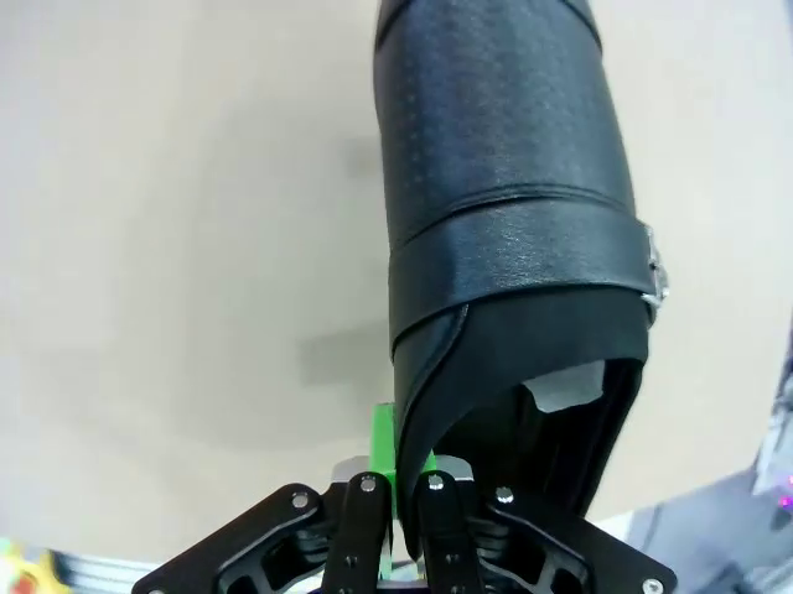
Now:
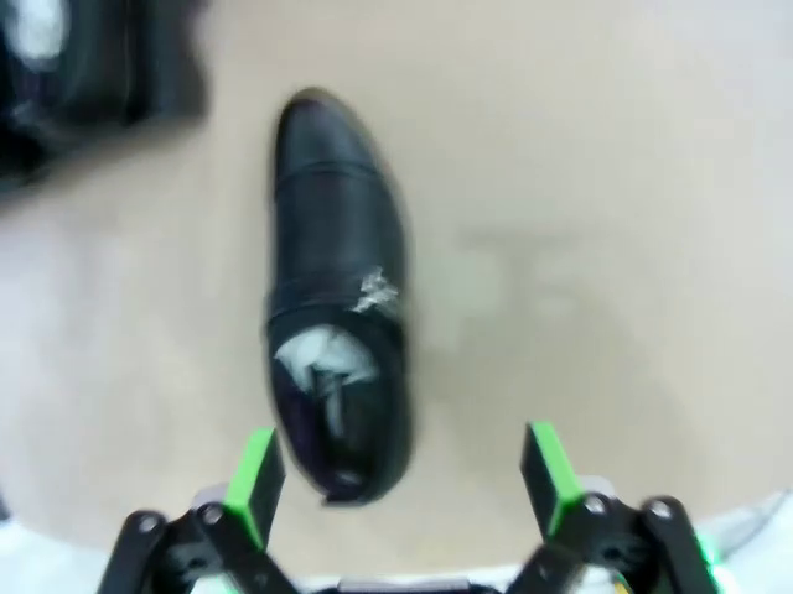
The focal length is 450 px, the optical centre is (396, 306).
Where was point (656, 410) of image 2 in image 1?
[311, 431]
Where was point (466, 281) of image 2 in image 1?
[72, 252]
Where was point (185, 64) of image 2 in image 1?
out of view
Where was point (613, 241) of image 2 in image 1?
[247, 209]
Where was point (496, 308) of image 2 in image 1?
[102, 287]
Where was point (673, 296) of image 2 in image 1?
[335, 289]
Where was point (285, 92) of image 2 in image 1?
out of view
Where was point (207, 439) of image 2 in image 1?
out of view
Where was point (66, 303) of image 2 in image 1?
out of view
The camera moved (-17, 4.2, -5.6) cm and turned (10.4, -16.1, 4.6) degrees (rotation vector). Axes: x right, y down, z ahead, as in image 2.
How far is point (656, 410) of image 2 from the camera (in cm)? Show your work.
Match in image 1: (311, 431)
Lens distortion: too large to triangulate
Estimated depth ≈ 29.9 cm
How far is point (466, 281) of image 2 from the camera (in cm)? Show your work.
Match in image 1: (72, 252)
Lens distortion: too large to triangulate
Estimated depth ≈ 31.2 cm
